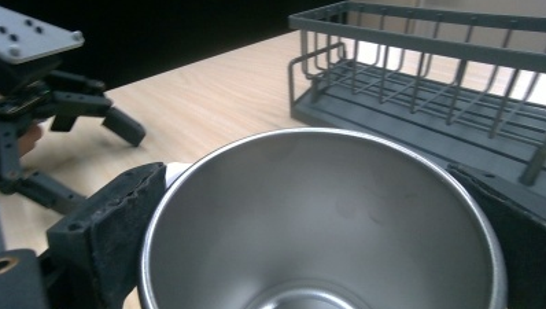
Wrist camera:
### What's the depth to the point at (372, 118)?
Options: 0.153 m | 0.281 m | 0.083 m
0.281 m

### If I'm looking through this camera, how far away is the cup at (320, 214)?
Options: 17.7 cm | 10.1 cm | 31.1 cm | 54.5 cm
10.1 cm

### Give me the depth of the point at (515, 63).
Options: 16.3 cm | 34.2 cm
16.3 cm

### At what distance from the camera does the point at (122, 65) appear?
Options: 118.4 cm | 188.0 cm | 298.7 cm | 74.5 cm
74.5 cm

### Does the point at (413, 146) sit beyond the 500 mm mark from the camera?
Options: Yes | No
No

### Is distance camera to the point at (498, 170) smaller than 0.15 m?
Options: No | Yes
No

